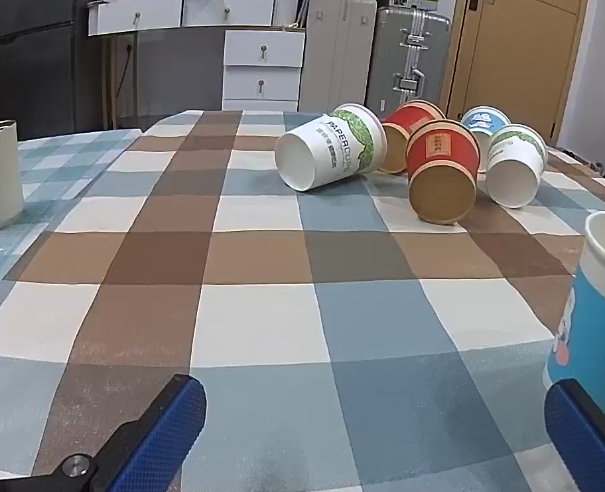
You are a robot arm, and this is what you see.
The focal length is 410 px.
Question: Which is nearer to the camera, would you say: point 139,36 or point 96,183?
[A] point 96,183 [B] point 139,36
Answer: A

Question: Tell me if point 257,311 is nearer to the camera than 0.4 metres.
[A] No [B] Yes
Answer: B

Question: Report the depth value at point 495,43.
[A] 2.29 metres [B] 3.30 metres
Answer: A

Question: What's the camera depth reading for point 212,424?
[A] 0.05 metres [B] 0.17 metres [C] 0.09 metres [D] 0.32 metres
Answer: B

Question: Could you estimate how far point 251,1 is from the camera?
[A] 0.49 metres [B] 1.67 metres [C] 0.27 metres [D] 0.91 metres
Answer: B

Question: Tell me the distance between point 48,129 and point 96,183.
[A] 2.05 metres [B] 2.97 metres
Answer: A

